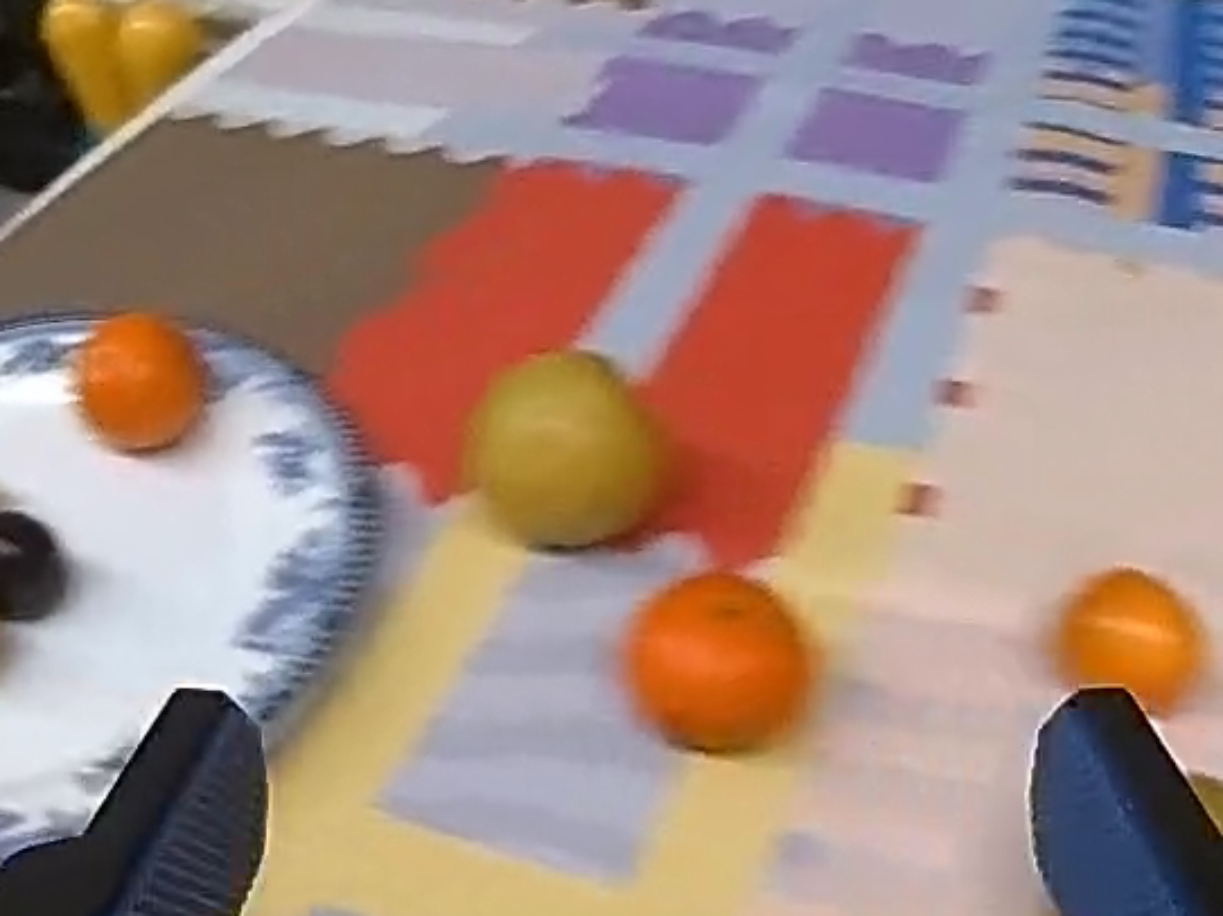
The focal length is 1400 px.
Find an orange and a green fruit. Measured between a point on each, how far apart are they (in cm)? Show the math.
Orange: pixel (720, 657), depth ~ 29.1 cm
Green fruit: pixel (558, 445), depth ~ 33.5 cm
Offset across the image ~ 5.6 cm
Depth offset = 33.5 - 29.1 = 4.4 cm
Distance = sqrt(offset across the image**2 + depth offset**2) = sqrt(5.6**2 + 4.4**2) = 7.1 cm
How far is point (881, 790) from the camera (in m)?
0.293
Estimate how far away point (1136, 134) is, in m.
0.530
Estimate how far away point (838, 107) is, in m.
0.553
